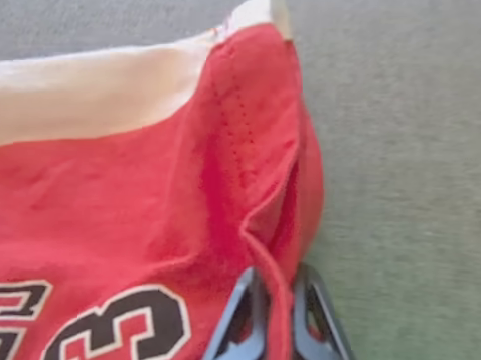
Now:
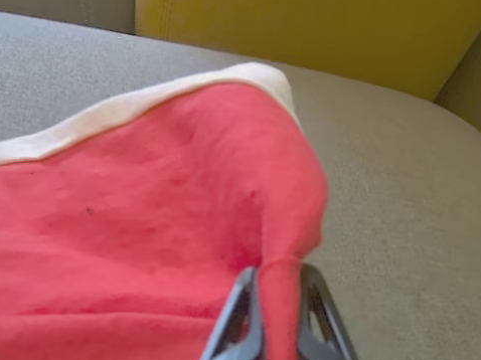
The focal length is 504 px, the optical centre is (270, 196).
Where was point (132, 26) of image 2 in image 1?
out of view
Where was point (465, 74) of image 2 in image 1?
out of view
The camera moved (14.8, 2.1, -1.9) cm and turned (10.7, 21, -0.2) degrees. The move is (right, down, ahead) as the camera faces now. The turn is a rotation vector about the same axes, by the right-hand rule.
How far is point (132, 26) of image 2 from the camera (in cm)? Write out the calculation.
Same point in image 1: out of view, so can't triangulate
Estimated depth: about 50.0 cm
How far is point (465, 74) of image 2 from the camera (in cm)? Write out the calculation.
Same point in image 1: out of view, so can't triangulate
Estimated depth: about 46.2 cm
